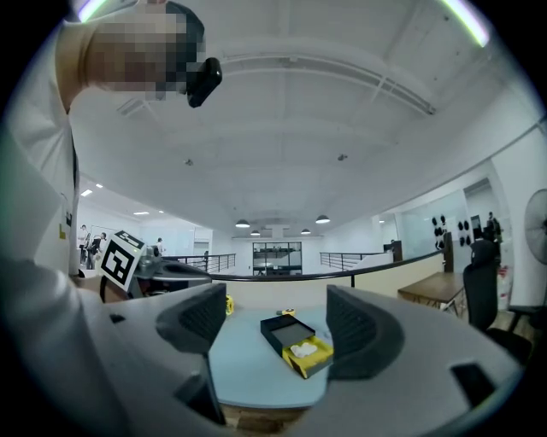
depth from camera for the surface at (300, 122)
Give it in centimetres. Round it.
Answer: 219
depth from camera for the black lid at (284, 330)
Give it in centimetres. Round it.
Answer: 58
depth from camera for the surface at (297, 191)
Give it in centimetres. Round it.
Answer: 490
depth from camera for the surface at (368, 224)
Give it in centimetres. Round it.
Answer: 403
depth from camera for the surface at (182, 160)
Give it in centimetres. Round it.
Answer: 292
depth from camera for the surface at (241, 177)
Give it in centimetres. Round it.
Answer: 396
